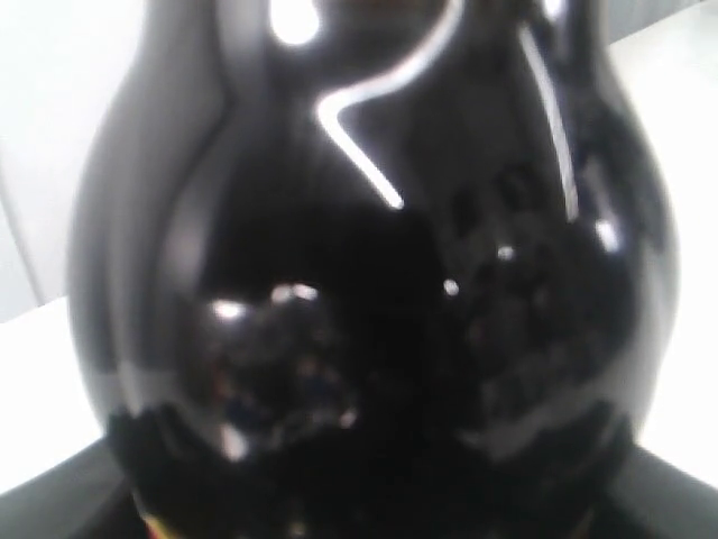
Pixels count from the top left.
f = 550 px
Tell me the distance from the viewpoint to the spot at (x=703, y=399). Answer: ~28.6 cm
Tell me the distance from the viewpoint to the spot at (x=63, y=321). Answer: ~34.3 cm
Tell me the distance from the viewpoint to the spot at (x=31, y=445). Answer: ~26.4 cm
Tell me the distance from the viewpoint to the spot at (x=48, y=352). Answer: ~32.2 cm
Tell me the distance from the viewpoint to the spot at (x=701, y=189). Answer: ~47.1 cm
Tell me the distance from the viewpoint to the spot at (x=679, y=199). Answer: ~45.7 cm
Any idea how far the spot at (x=703, y=399) is from the spot at (x=31, y=445)? Answer: ~33.2 cm
